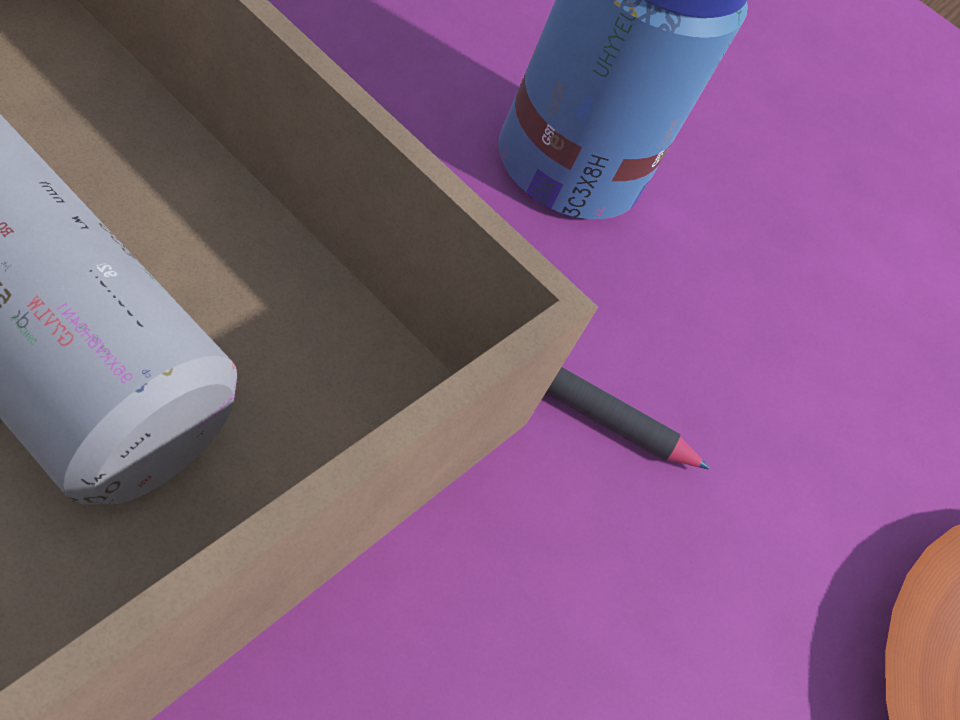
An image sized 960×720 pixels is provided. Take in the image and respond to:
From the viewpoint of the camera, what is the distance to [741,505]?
0.424m

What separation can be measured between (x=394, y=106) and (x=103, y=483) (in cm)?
25.1

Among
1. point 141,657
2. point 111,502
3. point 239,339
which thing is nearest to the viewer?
point 141,657

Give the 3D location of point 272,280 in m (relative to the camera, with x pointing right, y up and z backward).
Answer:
(-0.081, 0.031, -0.417)

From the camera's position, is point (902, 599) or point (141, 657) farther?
point (902, 599)

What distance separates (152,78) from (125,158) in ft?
0.164

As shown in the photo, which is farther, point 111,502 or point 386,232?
point 386,232

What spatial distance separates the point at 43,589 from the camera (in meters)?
0.324

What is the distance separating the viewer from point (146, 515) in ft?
1.137

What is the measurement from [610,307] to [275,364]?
0.152m

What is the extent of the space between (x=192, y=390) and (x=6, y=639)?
9.0 centimetres

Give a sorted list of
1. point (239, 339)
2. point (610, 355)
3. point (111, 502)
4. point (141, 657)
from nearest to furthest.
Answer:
point (141, 657) < point (111, 502) < point (239, 339) < point (610, 355)

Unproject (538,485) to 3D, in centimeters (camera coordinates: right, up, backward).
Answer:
(2.2, -4.7, -40.2)

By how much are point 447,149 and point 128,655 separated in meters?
0.301

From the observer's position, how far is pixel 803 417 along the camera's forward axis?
0.462 metres

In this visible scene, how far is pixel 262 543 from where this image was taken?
0.275m

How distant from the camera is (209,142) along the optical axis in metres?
0.449

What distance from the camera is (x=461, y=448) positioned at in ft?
1.183

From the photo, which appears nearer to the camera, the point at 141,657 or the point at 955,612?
the point at 141,657

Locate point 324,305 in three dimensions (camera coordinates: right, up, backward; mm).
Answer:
(-60, 21, -417)

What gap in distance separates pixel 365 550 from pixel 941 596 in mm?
221

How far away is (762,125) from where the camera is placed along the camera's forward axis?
57.8 centimetres

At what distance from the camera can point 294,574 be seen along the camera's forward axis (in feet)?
1.035
